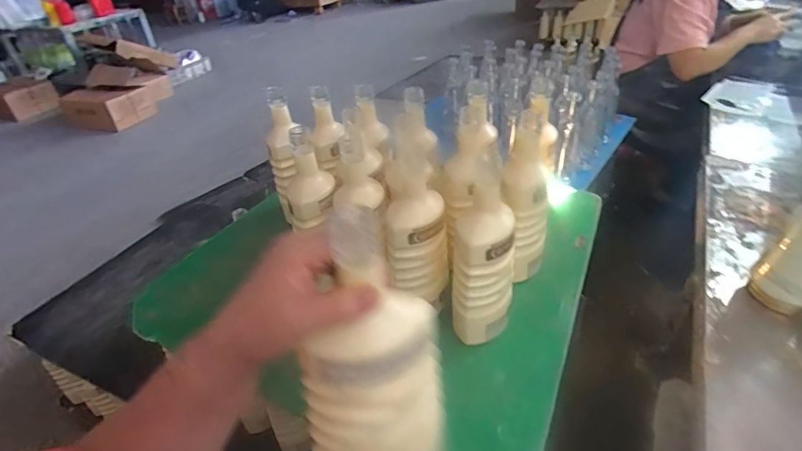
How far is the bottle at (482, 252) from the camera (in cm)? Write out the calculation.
Edges: (486, 161), (478, 345)
Real span: about 23.4 cm
Apparent span = sqrt((486 - 478)^2 + (345 - 161)^2) = 184 px
Focal length: about 440 px
Distance = focal length * real span / apparent span = 440 * 23.4 / 184 = 56.0 cm
